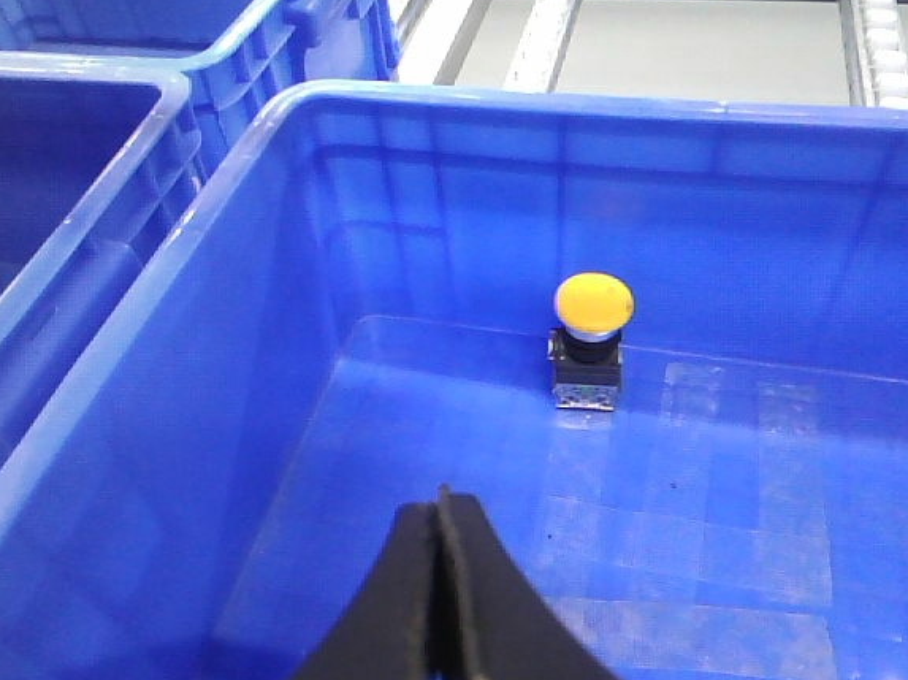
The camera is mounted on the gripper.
<question>Is the measured width of the yellow button above 2 inches?</question>
<answer>no</answer>
<question>Determine if the blue crate near (322, 355) sits right or left of the yellow button in the picture.</question>
<answer>left</answer>
